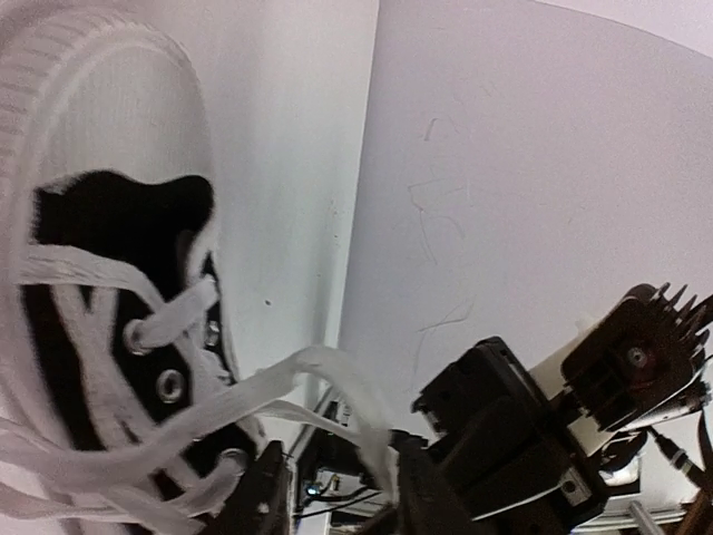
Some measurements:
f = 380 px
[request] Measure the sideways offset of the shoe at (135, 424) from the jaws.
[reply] 49 mm left
